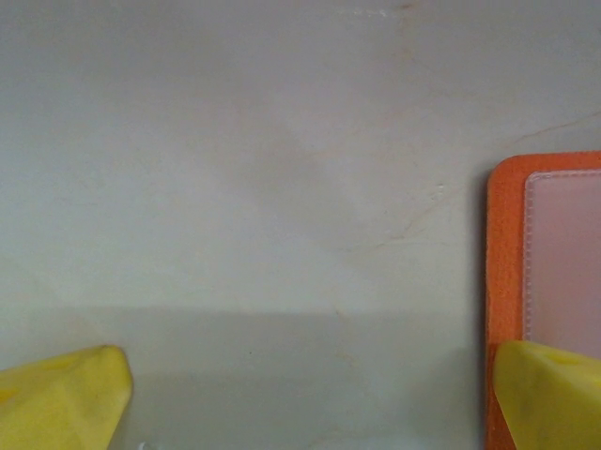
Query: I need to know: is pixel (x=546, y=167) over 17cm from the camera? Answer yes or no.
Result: No
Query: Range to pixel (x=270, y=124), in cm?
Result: About 9.0cm
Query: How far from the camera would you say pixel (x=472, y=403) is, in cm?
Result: About 10.0cm
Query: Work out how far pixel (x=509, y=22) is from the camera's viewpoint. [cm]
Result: About 9.3cm
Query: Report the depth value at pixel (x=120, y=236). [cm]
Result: About 8.9cm
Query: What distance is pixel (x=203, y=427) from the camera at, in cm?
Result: About 9.5cm
